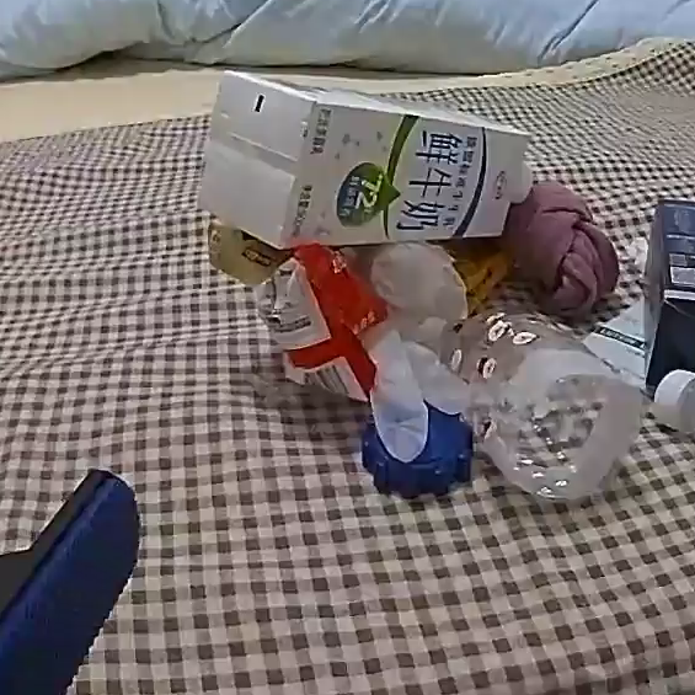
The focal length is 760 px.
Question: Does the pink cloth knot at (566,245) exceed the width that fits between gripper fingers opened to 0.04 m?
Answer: yes

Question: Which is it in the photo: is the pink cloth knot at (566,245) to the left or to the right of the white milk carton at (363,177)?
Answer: right

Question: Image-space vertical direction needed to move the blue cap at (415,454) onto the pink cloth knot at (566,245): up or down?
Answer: up

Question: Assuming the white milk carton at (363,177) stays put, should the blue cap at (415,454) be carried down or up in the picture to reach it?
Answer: up

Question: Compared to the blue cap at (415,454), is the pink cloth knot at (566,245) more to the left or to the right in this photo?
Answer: right

